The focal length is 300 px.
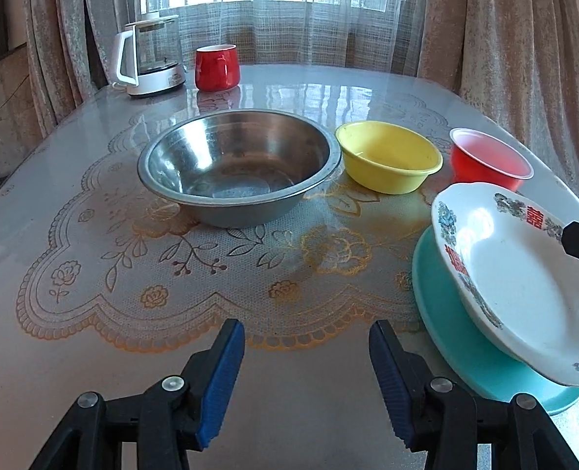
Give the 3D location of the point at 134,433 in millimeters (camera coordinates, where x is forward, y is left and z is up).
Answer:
(62, 45, -54)

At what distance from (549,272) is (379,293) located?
0.561 ft

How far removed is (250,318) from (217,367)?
0.104 m

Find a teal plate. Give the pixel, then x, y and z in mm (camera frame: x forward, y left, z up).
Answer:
(449,324), at (171, -105, -59)

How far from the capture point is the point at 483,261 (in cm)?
20.2

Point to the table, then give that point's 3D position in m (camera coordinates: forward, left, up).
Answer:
(62, 345), at (0.160, 0.165, -0.076)

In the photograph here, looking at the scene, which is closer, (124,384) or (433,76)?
(124,384)

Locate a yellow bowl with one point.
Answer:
(388,162)

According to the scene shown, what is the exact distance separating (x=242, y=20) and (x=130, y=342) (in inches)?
42.28

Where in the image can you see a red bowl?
(489, 159)

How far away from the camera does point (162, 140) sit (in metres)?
0.262

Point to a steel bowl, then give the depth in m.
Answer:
[237,166], 0.310 m

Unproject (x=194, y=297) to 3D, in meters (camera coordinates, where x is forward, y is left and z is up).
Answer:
(0.199, 0.066, -0.043)

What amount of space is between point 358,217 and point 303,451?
0.648ft

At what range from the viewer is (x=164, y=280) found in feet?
0.682

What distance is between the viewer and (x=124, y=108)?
49.0 centimetres

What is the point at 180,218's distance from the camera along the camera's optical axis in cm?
25.8

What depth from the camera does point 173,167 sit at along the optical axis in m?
0.267

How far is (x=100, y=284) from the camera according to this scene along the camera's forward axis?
7.91 inches

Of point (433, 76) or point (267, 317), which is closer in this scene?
point (267, 317)

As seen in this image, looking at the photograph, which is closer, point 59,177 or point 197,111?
point 59,177

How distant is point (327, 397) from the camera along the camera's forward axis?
152 millimetres

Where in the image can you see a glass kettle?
[151, 53]
